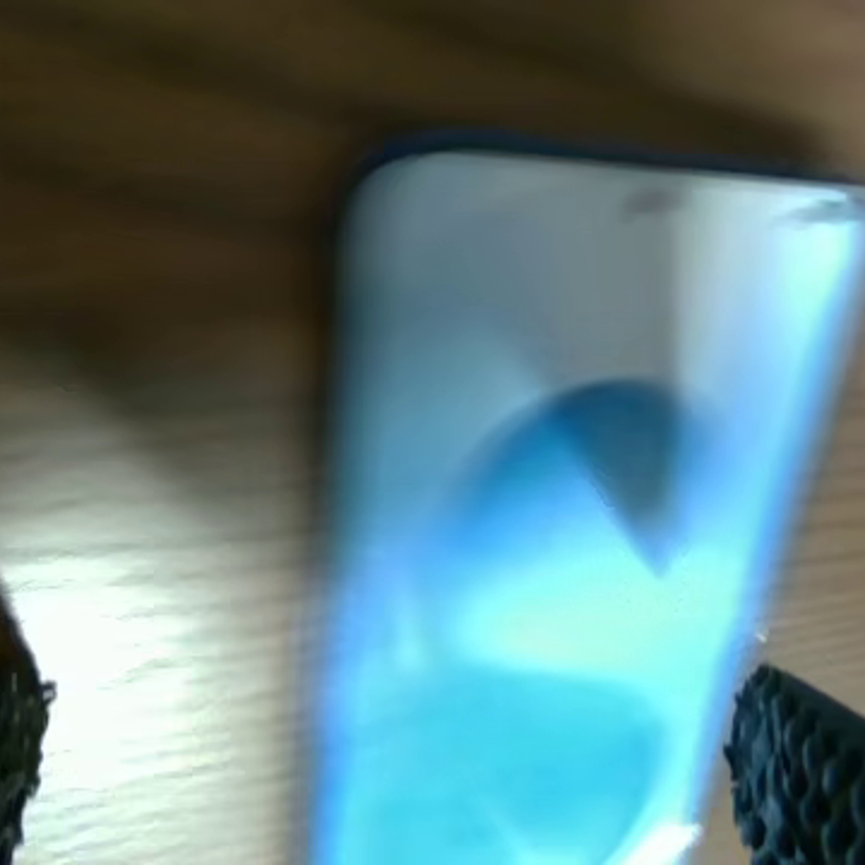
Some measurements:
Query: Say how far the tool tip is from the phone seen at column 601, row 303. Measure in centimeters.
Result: That's about 5.8cm.
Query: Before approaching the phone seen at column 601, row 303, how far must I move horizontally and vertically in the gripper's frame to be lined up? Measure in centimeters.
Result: You'd move 2.8cm to the right and 4.3cm up.
